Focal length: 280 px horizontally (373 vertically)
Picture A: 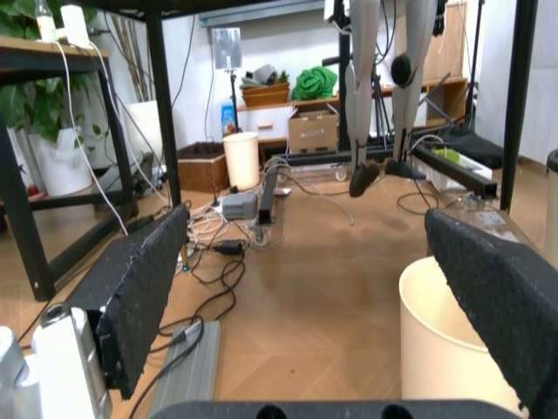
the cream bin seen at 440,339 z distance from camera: 0.42 meters
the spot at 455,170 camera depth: 1.37 meters
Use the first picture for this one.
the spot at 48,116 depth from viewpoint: 2.13 meters
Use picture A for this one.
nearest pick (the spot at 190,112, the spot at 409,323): the spot at 409,323
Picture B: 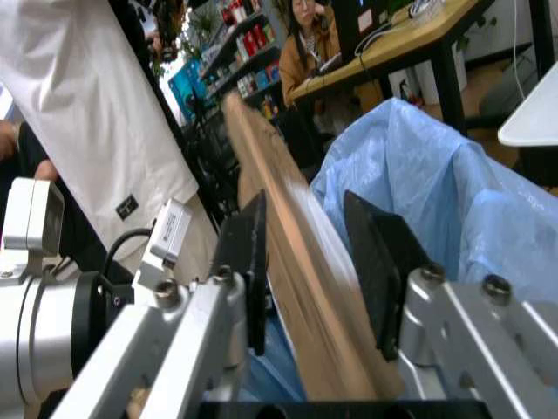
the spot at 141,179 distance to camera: 0.73 meters
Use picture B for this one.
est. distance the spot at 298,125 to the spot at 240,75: 1.33 meters
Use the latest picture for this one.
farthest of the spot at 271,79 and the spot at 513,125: the spot at 271,79
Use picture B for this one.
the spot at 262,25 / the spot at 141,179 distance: 2.07 meters
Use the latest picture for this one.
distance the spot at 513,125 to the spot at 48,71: 0.86 meters
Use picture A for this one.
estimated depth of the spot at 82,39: 1.46 meters
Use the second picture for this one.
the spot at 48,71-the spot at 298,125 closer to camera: the spot at 48,71
